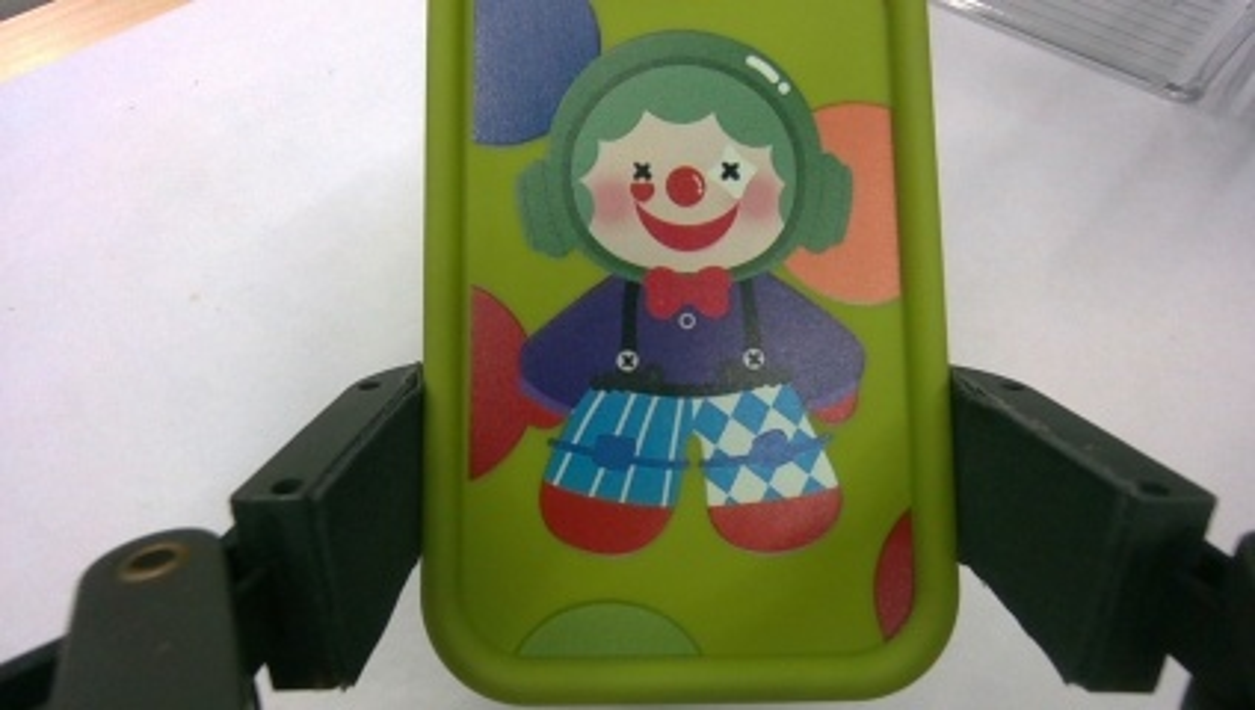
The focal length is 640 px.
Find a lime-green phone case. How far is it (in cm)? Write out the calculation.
Position in the image: (691, 525)
Opposite edges: (427, 352), (942, 352)
Apparent size = 942 - 427 = 515 px
True size ~ 6.7 cm
Depth = focal length * true size / apparent size = 640 * 6.7 / 515 = 8.3 cm
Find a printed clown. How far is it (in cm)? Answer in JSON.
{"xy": [685, 184], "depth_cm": 8.5}
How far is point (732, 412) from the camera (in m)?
0.083
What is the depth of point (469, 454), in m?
0.083
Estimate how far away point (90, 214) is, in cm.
22.2
